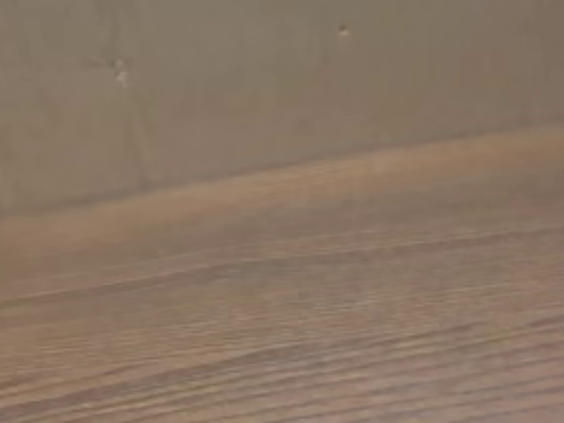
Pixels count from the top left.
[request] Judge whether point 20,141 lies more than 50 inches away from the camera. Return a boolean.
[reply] False
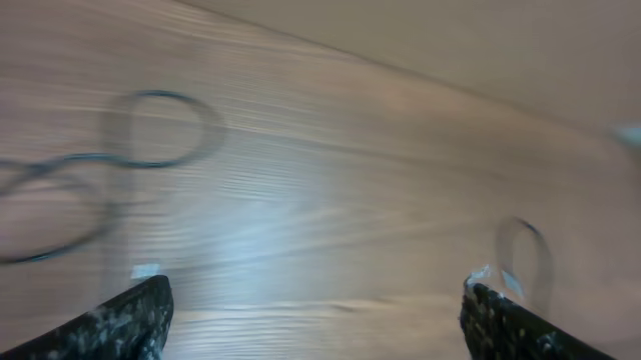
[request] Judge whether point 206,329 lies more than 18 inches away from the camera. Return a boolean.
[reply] False
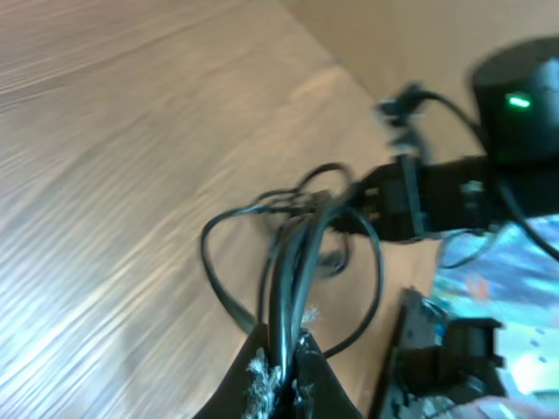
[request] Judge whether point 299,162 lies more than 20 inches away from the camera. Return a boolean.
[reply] True
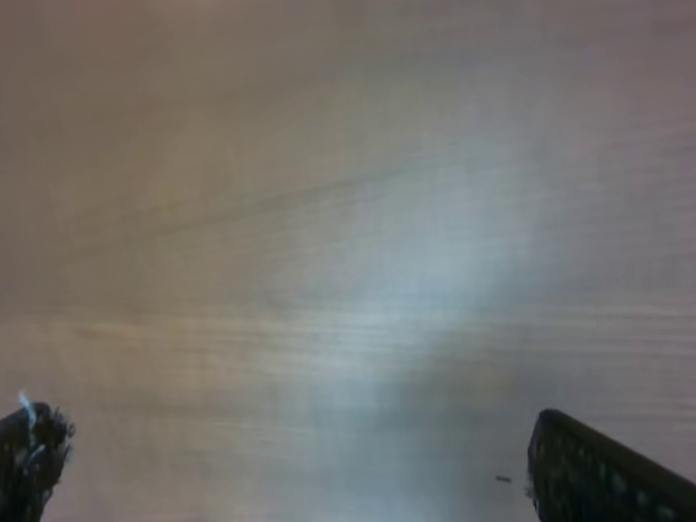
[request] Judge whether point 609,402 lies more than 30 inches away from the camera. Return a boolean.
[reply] False
